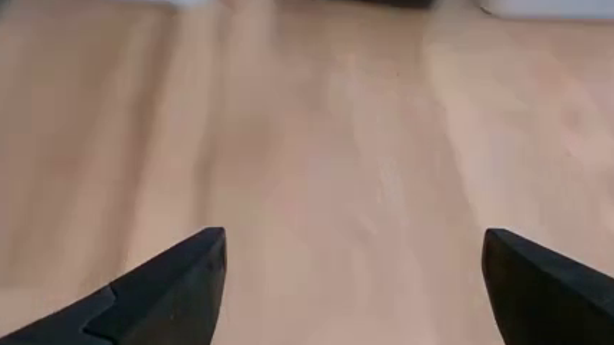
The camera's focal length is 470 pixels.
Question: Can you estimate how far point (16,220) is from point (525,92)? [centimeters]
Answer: 41.5 cm

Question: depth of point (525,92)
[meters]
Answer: 0.412 m

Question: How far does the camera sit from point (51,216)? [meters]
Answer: 0.315 m

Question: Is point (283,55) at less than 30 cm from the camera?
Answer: nope

